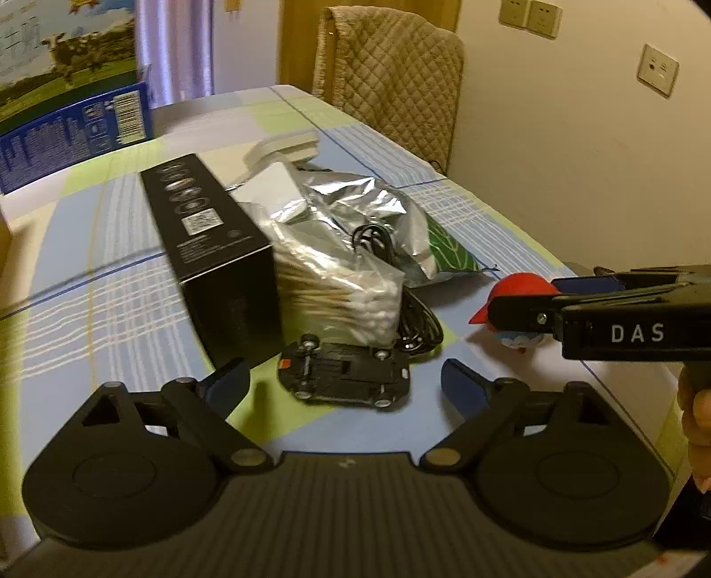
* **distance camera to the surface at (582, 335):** 3.8 inches
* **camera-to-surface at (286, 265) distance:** 6.3 inches
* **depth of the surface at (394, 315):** 6.4 inches
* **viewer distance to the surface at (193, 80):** 43.5 inches
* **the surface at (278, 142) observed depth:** 10.8 inches
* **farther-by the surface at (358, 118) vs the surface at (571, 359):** 22.6 inches
